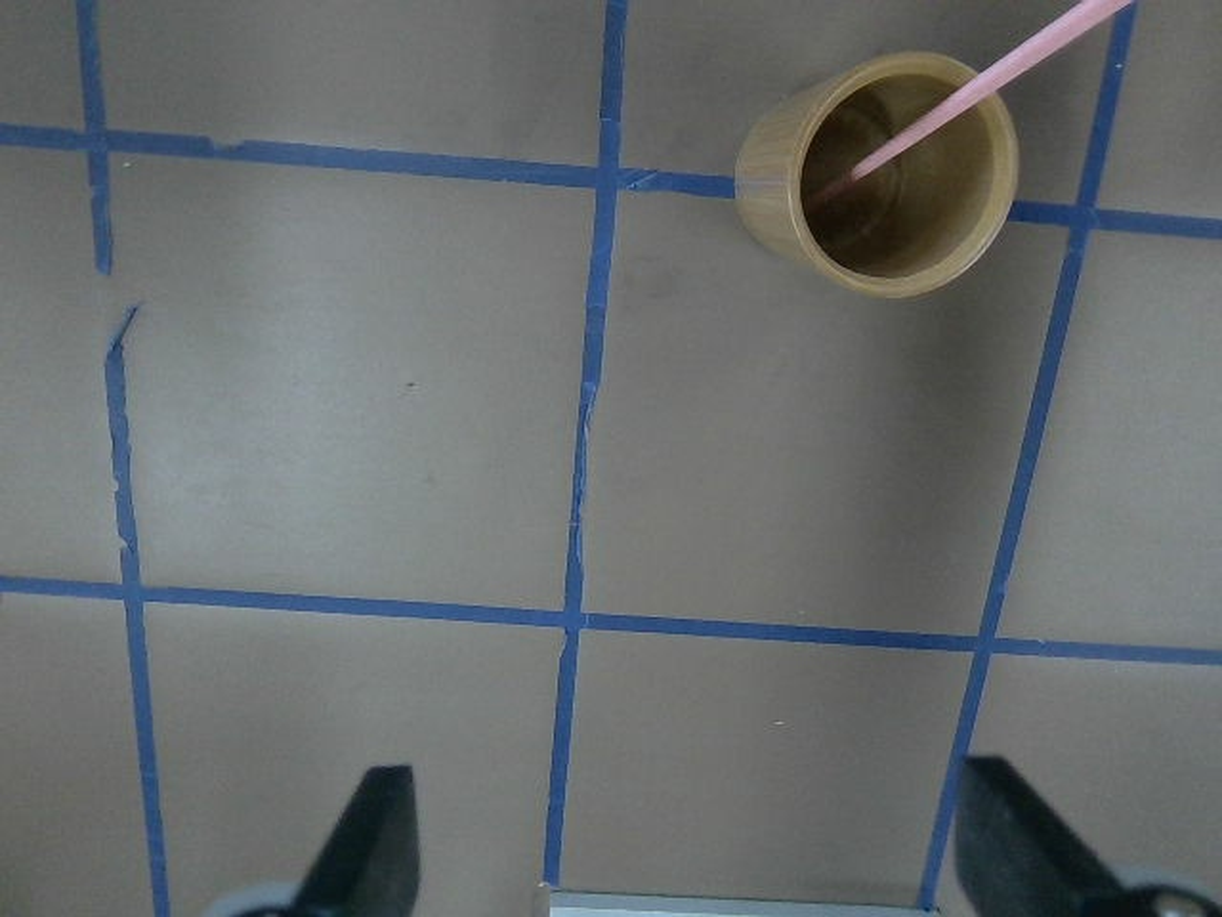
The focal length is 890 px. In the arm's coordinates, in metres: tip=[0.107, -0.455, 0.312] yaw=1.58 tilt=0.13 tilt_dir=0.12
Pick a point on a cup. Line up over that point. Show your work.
Cup: at (913, 224)
Spot straight below the gripper: (629, 426)
Offset right in the image ~ 0.124 m
Offset up in the image ~ 0.099 m
Image right, in the arm's axes = (cos(yaw), sin(yaw)) = (cos(1.58), sin(1.58)) = (-0.009, 1.000)
Image up, in the arm's axes = (-sin(yaw), cos(yaw)) = (-1.000, -0.009)
Move = offset right * image right + offset up * image up = 0.124 * (-0.009, 1.000) + 0.099 * (-1.000, -0.009) = (-0.100, 0.123) m
New position = tip + move = (0.107, -0.455) + (-0.100, 0.123) = (0.007, -0.332) m
Length of the move = sqrt((-0.100)**2 + 0.123**2) = 0.159 m
Lined up before the move (within 0.02 m)? 0.159 >= 0.02, so no
